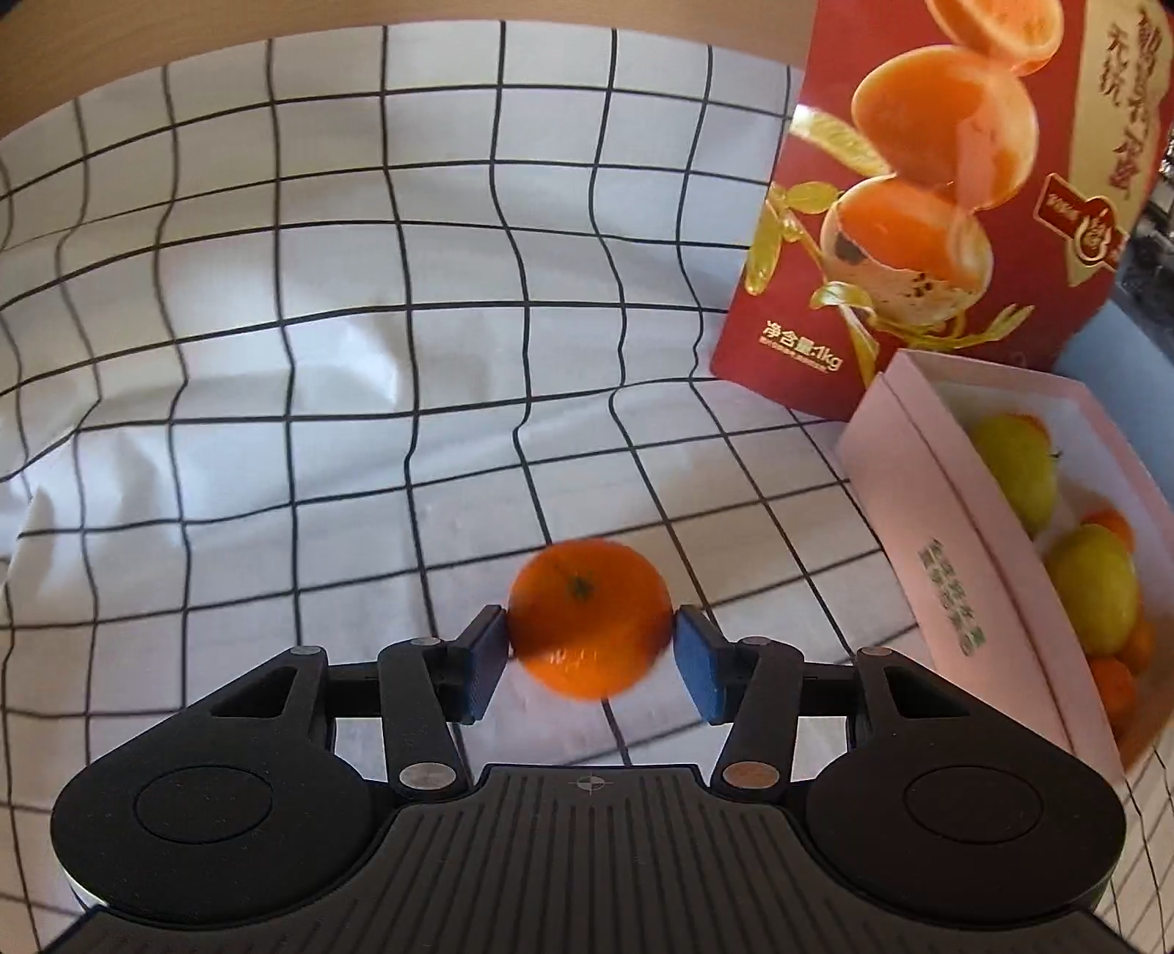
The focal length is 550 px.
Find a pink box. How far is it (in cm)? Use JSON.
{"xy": [947, 529], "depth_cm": 18.1}
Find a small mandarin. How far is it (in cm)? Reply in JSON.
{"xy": [589, 617], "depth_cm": 13.0}
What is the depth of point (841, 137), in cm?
17.3
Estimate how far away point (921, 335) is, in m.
0.22
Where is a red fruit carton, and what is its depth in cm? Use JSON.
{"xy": [918, 184], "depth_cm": 17.1}
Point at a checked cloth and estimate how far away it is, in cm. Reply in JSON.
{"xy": [294, 368], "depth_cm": 17.2}
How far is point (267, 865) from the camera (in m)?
0.04
